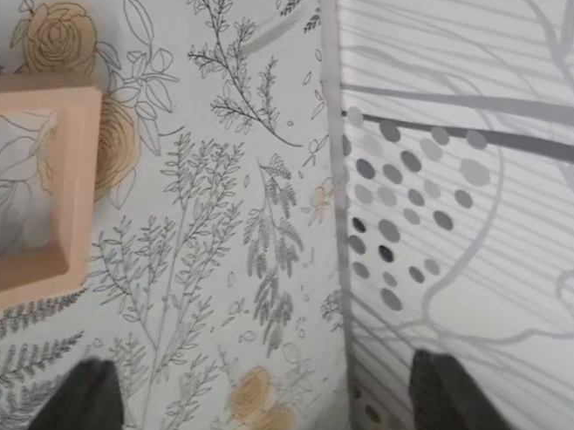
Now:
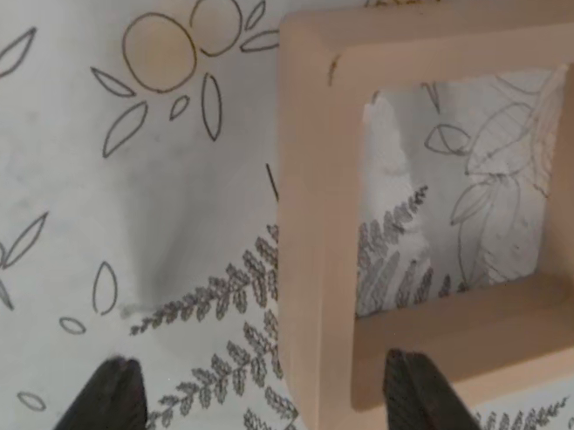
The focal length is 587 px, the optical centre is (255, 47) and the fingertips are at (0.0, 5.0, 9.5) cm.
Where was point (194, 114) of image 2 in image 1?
out of view
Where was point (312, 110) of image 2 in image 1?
out of view
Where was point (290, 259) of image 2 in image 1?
out of view
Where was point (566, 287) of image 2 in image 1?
[55, 248]
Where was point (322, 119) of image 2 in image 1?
out of view
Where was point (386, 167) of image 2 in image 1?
out of view
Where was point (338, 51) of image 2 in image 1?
out of view
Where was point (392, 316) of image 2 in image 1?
out of view
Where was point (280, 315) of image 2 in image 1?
out of view
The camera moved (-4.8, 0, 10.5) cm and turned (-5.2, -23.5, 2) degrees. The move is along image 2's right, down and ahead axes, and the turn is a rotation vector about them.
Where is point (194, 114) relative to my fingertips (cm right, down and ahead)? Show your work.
Same point in image 1: out of view, so can't triangulate
Estimated depth ~ 10.4 cm
Right of the camera = (x - centre x) * depth / focal length = (194 - 255) * 10.4 / 587 = -1.1 cm
Down from the camera = (y - centre y) * depth / focal length = (114 - 47) * 10.4 / 587 = 1.2 cm
Offset = (right, down, depth) - fingertips = (-1.1, 1.2, 10.4) - (0.0, 5.0, 9.5) = (-1.1, -3.8, 0.9) cm
Would the fingertips close on that exact spot? no
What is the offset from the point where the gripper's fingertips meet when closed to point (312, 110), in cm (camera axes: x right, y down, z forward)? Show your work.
Same point in image 1: out of view, so can't triangulate
Estimated depth ~ 9.3 cm
Right of the camera = (x - centre x) * depth / focal length = (312 - 255) * 9.3 / 587 = 0.9 cm
Down from the camera = (y - centre y) * depth / focal length = (110 - 47) * 9.3 / 587 = 1.0 cm
Offset = (right, down, depth) - fingertips = (0.9, 1.0, 9.3) - (0.0, 5.0, 9.5) = (0.9, -4.0, -0.2) cm
Would the fingertips close on that exact spot? no
